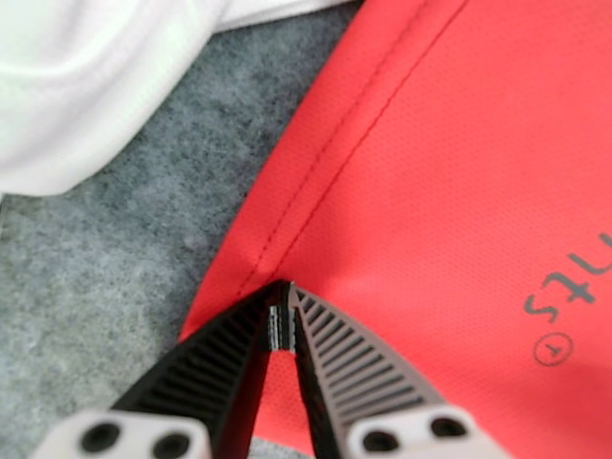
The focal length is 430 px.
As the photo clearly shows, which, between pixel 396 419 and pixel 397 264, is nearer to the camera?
pixel 396 419

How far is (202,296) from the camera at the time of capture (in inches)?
5.30

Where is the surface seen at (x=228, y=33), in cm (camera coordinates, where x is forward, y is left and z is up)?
(12.3, 2.0, 5.4)

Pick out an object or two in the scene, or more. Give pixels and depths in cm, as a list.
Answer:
- red shirt [459,191]: 13.1 cm

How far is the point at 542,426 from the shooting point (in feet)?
0.493

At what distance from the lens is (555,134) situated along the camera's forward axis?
12.6 cm

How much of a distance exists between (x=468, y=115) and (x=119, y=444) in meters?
0.116

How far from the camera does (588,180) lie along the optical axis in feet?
0.423

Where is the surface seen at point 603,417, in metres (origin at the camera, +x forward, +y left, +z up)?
(0.149, -0.106, -0.067)

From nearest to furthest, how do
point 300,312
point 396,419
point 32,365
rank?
1. point 396,419
2. point 300,312
3. point 32,365

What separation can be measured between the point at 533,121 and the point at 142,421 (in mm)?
124

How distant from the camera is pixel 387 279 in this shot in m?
0.139

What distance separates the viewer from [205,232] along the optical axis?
13.9cm

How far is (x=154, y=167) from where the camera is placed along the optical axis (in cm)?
13.3

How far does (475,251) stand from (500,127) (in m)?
0.038

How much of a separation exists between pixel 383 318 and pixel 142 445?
9.0cm

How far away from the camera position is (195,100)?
12.8 centimetres
